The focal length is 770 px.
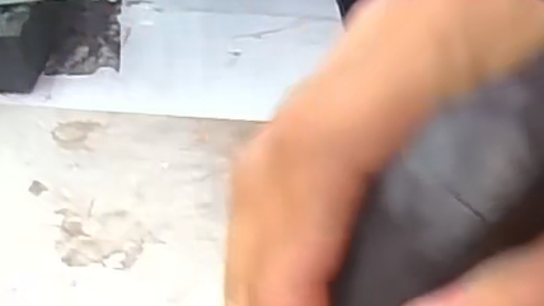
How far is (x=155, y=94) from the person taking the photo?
38.8 centimetres

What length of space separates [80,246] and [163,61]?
0.134 m

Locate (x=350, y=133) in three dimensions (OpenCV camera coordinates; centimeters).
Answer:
(1.4, -0.3, 14.5)

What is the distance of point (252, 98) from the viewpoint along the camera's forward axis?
0.392 metres

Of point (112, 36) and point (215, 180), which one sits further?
point (112, 36)

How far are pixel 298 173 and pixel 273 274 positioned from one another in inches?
0.78

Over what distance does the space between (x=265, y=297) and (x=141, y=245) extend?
16.9 cm

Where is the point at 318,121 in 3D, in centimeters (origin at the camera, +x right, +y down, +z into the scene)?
(0.9, -0.6, 14.7)

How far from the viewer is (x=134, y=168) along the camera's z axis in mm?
340

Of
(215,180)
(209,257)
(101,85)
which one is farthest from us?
(101,85)

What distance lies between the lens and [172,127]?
0.365 metres

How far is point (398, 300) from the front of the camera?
0.141 m

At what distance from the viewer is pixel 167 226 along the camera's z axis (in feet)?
1.039

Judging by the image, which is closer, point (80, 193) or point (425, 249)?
point (425, 249)

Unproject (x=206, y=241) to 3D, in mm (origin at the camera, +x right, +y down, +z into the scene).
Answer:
(-27, 37, 314)

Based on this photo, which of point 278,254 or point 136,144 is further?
point 136,144

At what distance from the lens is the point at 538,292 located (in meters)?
0.134

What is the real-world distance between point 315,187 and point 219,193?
192 millimetres

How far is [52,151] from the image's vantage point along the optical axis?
345 millimetres

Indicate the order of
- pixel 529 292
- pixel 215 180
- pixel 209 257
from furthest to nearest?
1. pixel 215 180
2. pixel 209 257
3. pixel 529 292

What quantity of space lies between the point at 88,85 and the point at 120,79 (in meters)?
0.018

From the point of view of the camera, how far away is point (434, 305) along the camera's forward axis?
5.40 inches
